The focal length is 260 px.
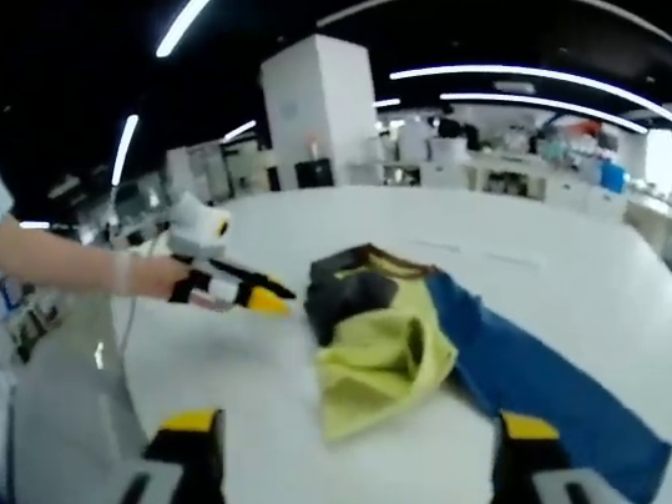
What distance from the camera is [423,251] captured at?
1.637 ft

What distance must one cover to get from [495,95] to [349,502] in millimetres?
6810

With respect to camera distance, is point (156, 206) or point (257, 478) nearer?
point (257, 478)

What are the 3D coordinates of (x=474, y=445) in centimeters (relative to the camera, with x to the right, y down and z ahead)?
(11.3, 15.5, 14.8)

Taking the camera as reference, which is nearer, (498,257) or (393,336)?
(393,336)

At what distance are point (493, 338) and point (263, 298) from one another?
0.279 m

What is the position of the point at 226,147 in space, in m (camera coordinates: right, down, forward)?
(-2.629, -2.578, 5.593)

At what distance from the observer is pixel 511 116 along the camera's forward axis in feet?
14.525

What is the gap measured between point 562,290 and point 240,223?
1.060m

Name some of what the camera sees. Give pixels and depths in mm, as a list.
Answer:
- blue template [542,369]: 190 mm

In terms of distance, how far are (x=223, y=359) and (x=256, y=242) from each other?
47.2cm

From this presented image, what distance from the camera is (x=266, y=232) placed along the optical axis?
0.811 meters

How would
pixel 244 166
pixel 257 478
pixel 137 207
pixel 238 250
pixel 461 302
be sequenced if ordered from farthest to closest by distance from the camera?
pixel 244 166 → pixel 137 207 → pixel 238 250 → pixel 461 302 → pixel 257 478

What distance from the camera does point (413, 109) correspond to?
17.764 feet

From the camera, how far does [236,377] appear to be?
27.3cm

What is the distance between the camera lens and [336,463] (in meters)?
0.163

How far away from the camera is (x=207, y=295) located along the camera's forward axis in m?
0.320

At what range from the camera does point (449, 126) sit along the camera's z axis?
3544 millimetres
